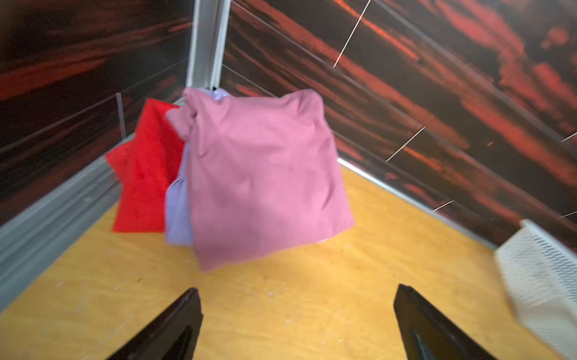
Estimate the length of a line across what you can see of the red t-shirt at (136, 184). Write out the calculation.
Physical size ≈ 16.6 cm
Endpoints: (125, 232), (158, 100)
Size in the image = √((158 - 125)² + (232 - 100)²) = 136 px
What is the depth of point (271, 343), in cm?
21.5
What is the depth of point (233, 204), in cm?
19.9
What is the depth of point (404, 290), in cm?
8.7
